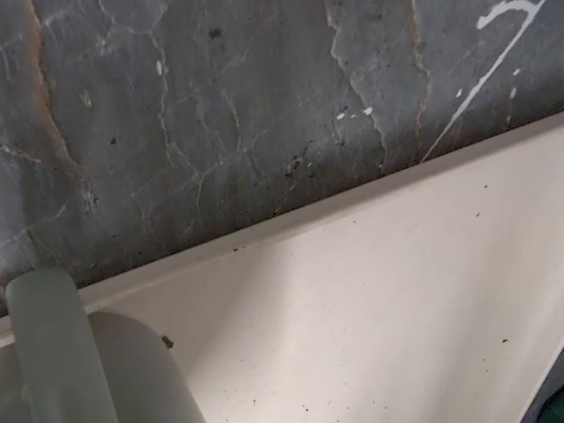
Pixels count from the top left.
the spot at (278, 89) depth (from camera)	13.7 cm
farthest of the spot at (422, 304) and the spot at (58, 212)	the spot at (422, 304)
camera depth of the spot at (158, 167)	12.6 cm
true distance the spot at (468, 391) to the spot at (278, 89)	23.9 cm
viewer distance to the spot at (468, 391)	31.5 cm
